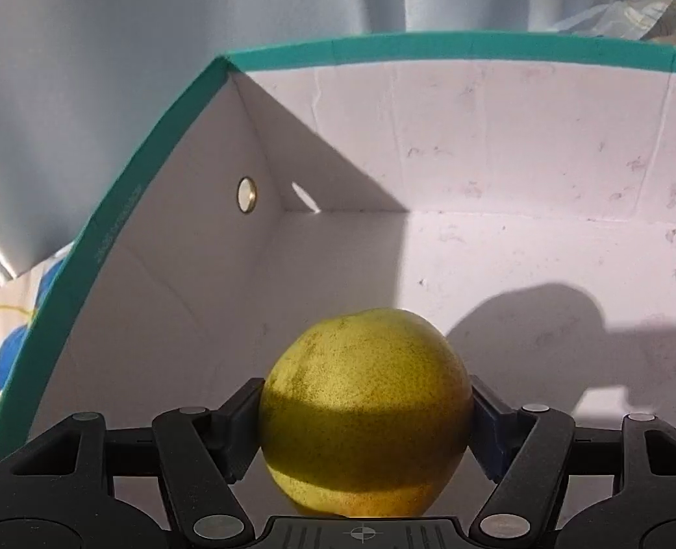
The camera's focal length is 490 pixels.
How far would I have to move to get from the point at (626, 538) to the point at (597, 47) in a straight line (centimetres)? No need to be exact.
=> That's roughly 18cm.
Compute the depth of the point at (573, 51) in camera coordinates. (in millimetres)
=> Approximately 168mm.
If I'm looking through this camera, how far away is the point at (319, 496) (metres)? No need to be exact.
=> 0.11m, roughly.
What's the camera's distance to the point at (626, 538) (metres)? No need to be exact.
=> Depth: 0.05m.
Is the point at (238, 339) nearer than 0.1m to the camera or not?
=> No
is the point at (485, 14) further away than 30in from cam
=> No
